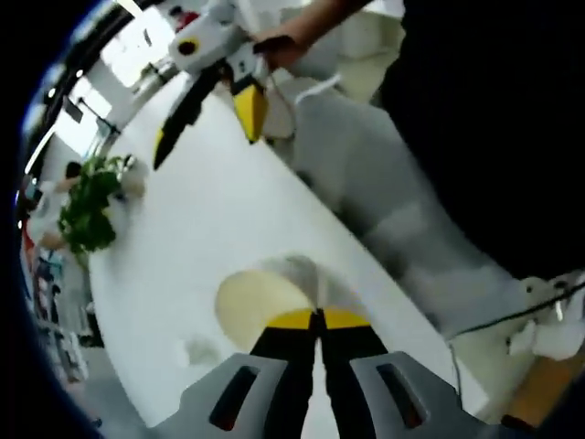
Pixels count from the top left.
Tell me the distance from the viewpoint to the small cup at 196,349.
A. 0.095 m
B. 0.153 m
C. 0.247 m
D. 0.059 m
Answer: C
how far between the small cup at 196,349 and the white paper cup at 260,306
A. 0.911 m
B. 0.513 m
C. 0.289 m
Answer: C
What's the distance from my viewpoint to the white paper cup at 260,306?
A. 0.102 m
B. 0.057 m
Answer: A
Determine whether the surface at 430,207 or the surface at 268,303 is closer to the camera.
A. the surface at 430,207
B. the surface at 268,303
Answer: B
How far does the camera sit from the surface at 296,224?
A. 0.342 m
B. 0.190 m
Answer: A
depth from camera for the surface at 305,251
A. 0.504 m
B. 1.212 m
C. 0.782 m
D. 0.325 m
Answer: D
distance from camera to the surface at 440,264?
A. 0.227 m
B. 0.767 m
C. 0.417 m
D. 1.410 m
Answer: A
